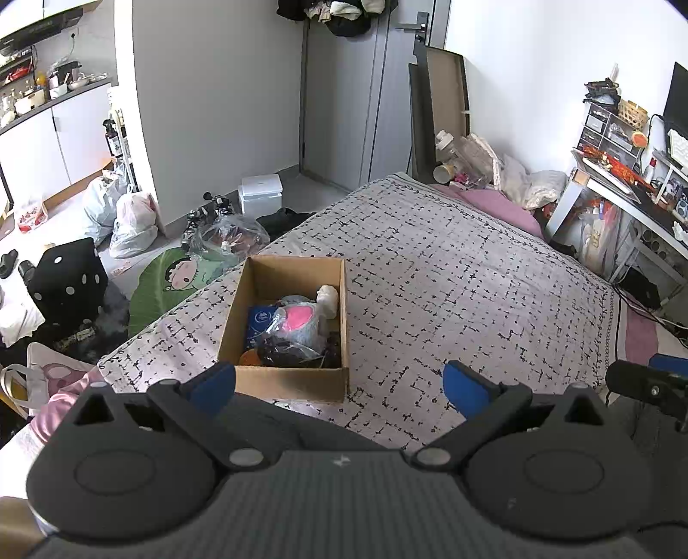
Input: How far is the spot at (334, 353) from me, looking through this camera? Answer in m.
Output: 0.407 m
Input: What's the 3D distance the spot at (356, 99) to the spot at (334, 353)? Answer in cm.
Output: 137.9 cm
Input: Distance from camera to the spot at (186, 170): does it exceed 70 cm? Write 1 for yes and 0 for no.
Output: 1
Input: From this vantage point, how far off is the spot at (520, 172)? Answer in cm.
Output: 90.3 cm
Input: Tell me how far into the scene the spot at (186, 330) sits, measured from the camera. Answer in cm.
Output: 46.9 cm
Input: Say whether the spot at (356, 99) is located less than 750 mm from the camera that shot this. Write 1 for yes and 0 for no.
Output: 0
